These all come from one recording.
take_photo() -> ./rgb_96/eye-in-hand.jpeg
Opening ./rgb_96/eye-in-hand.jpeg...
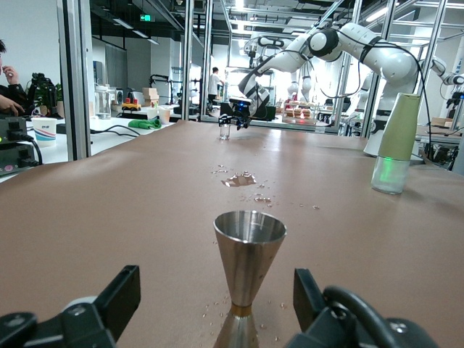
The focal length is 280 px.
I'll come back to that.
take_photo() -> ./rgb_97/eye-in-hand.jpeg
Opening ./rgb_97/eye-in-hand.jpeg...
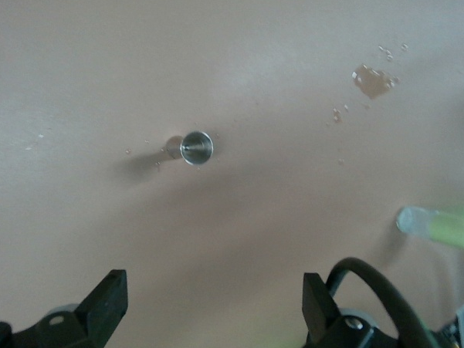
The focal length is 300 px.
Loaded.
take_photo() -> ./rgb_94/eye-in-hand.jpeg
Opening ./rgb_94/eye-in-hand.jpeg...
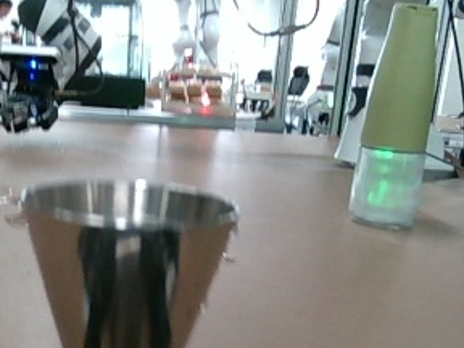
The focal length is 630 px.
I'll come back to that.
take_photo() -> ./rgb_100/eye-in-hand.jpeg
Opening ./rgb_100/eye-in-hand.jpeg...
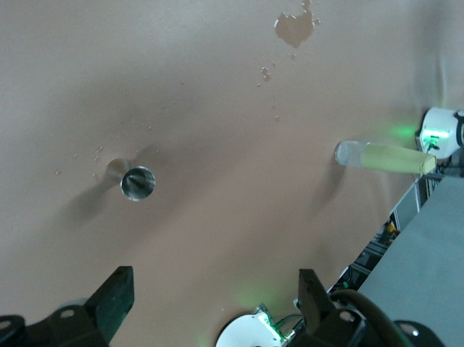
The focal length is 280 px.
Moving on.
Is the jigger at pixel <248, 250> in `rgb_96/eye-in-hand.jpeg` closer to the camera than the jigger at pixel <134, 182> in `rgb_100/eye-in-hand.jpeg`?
yes
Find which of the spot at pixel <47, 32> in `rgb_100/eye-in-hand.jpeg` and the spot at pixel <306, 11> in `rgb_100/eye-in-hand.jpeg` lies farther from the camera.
the spot at pixel <306, 11> in `rgb_100/eye-in-hand.jpeg`
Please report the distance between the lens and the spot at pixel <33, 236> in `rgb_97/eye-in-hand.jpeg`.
approximately 0.452 m
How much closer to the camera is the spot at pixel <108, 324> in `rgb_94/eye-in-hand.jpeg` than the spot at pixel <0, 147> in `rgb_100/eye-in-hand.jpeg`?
0.268 m
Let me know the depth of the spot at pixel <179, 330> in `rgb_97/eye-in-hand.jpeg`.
approximately 0.561 m
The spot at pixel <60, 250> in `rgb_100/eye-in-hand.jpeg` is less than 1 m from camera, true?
yes
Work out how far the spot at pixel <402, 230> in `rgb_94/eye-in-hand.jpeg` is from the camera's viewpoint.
approximately 0.692 m
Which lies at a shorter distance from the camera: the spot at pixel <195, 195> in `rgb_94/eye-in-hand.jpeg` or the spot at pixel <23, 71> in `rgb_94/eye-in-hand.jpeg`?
the spot at pixel <195, 195> in `rgb_94/eye-in-hand.jpeg`
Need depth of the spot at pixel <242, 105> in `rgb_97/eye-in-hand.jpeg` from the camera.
approximately 0.568 m
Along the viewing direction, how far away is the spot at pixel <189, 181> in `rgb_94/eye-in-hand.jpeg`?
approximately 0.893 m
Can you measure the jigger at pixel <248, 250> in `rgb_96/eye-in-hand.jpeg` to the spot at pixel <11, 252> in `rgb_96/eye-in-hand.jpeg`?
approximately 0.313 m
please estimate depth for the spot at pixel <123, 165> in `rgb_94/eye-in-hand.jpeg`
approximately 1.003 m
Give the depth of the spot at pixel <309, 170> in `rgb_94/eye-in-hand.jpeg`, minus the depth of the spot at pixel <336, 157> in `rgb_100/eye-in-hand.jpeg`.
0.315 m
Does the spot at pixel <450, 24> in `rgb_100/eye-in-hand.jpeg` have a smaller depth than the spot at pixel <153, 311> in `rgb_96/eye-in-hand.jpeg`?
no
